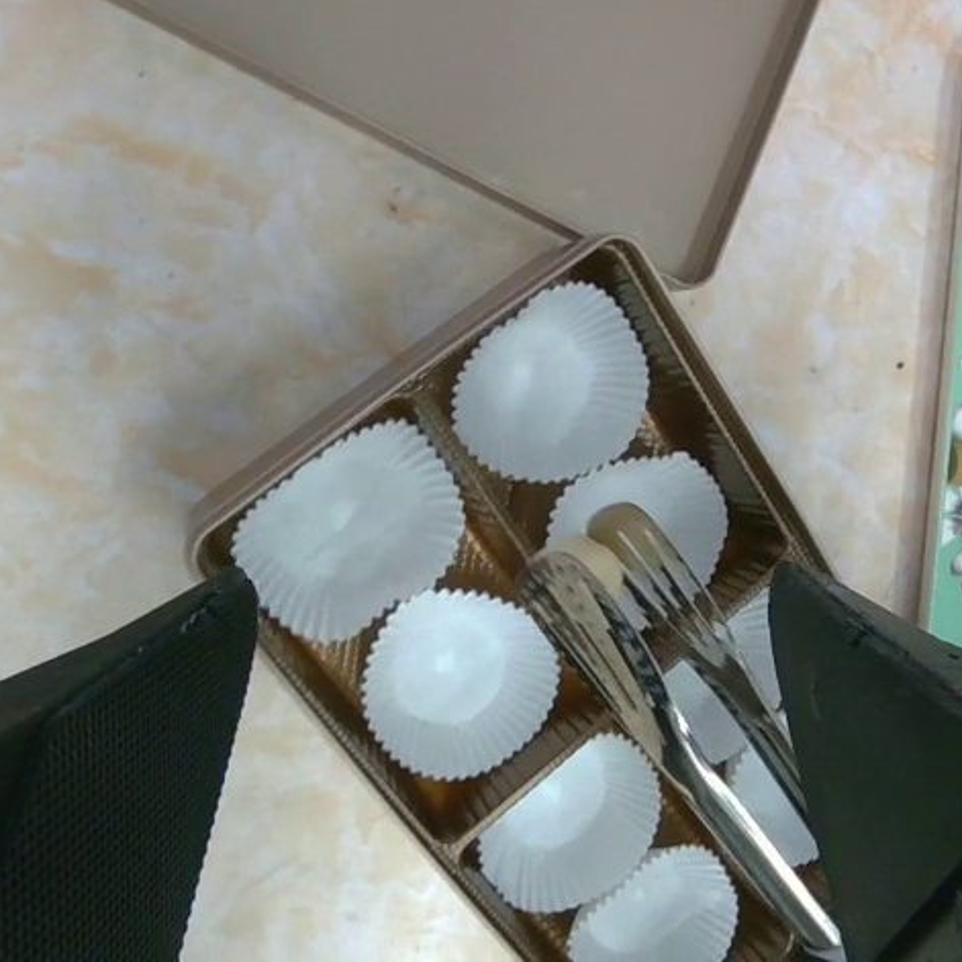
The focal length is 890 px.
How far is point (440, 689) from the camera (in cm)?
35.6
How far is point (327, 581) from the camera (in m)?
0.341
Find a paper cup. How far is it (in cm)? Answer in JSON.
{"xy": [554, 374], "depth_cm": 37.5}
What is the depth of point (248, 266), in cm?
33.9
